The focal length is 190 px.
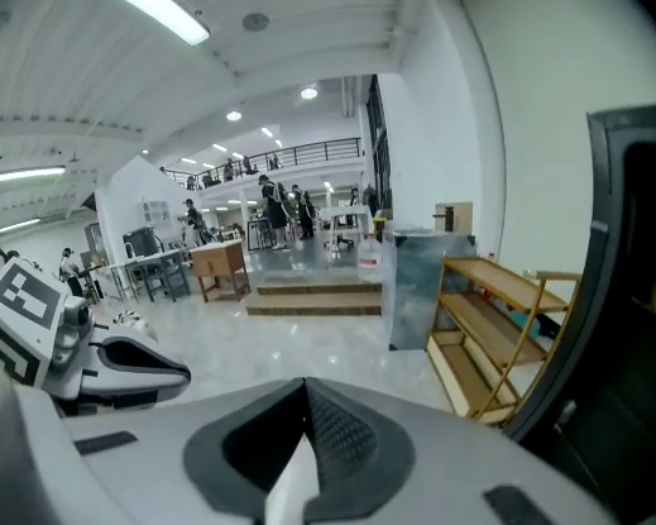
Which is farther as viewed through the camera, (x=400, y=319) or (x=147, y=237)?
(x=147, y=237)

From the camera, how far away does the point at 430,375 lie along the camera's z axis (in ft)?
3.46

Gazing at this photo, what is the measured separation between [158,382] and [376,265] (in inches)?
85.98

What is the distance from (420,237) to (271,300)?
5.620 feet

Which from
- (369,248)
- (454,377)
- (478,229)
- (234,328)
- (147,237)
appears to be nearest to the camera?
(454,377)

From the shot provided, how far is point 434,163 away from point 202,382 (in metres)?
2.65

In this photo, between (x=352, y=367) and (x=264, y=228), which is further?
(x=264, y=228)

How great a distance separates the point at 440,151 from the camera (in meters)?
1.46

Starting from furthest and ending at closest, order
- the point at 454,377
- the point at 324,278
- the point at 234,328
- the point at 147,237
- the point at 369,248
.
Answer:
the point at 147,237 > the point at 324,278 > the point at 369,248 > the point at 234,328 > the point at 454,377

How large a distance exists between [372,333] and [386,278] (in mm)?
485

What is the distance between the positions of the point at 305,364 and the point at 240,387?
0.47 metres

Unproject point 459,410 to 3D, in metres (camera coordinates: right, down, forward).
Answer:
(0.677, 0.700, 0.690)

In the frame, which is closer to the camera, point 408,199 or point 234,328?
point 234,328

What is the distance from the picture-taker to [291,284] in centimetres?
235.9

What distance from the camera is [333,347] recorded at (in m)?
1.42

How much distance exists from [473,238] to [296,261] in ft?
8.50

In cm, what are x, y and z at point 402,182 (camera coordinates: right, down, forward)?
(109.5, -117.4, 268.7)

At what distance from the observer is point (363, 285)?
220.5 centimetres

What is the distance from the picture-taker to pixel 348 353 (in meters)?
1.34

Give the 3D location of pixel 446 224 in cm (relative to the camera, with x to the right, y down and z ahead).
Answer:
(87.2, -29.1, 131.2)

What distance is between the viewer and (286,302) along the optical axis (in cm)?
206.8

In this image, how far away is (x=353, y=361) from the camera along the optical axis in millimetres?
1254

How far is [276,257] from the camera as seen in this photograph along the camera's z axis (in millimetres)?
3672
